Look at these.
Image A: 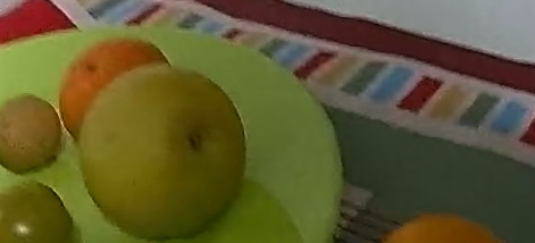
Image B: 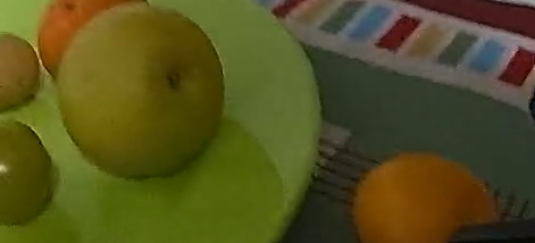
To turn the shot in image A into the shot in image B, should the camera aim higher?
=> No
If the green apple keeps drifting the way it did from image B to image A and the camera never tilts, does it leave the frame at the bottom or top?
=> Bottom
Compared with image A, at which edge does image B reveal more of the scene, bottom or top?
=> Bottom
